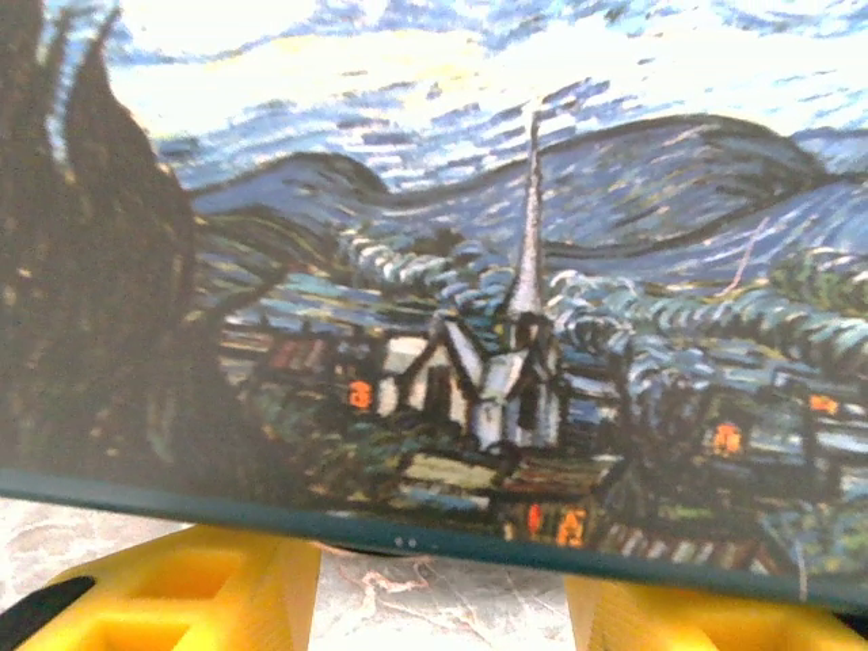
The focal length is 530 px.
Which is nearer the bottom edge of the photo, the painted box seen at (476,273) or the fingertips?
The fingertips
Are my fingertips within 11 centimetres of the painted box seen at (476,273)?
Yes
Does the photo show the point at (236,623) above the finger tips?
No
